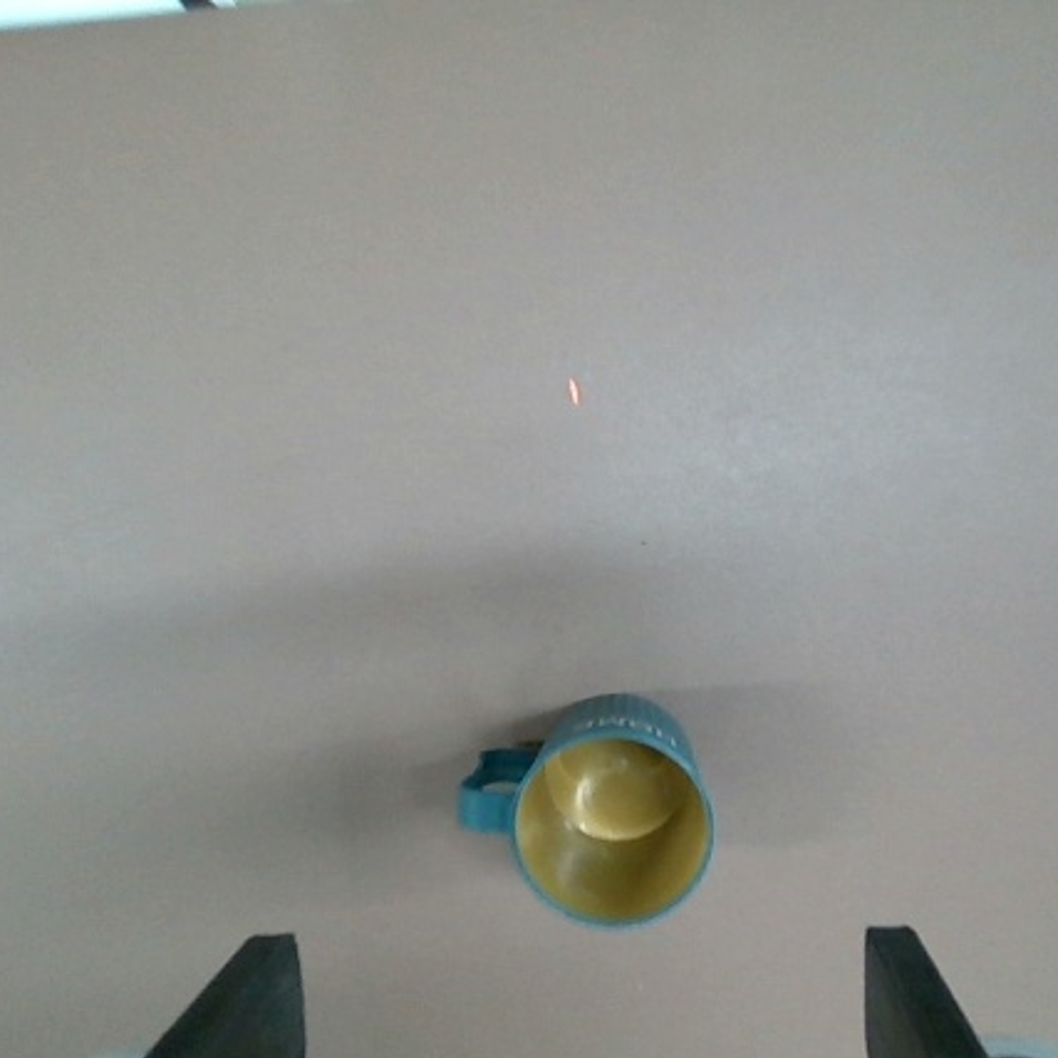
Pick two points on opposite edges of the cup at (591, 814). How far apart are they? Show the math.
True span: about 8.6 cm
Endpoints: (550, 736), (648, 920)
Span in the image = sqrt((648 - 550)^2 + (920 - 736)^2) = 208 px
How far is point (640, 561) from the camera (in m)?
0.474
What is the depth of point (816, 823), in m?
0.488
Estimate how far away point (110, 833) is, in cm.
48.0
